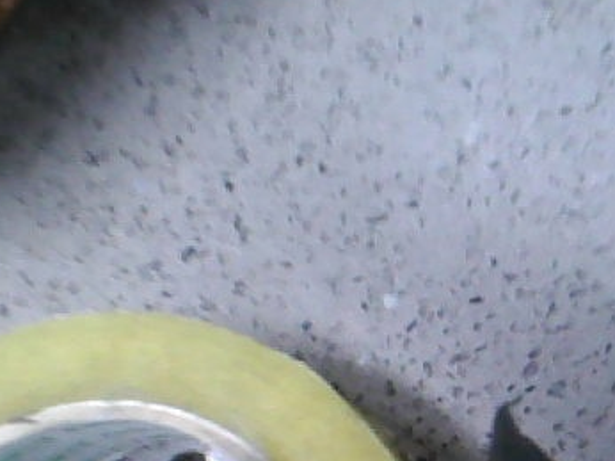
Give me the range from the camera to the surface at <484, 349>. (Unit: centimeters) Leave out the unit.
18
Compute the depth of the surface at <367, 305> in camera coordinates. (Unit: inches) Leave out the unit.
7
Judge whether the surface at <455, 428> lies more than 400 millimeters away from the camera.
No
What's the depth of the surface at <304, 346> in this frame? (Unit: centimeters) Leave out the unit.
19
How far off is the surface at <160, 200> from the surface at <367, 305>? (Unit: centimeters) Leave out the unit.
5
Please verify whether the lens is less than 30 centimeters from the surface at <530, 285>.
Yes
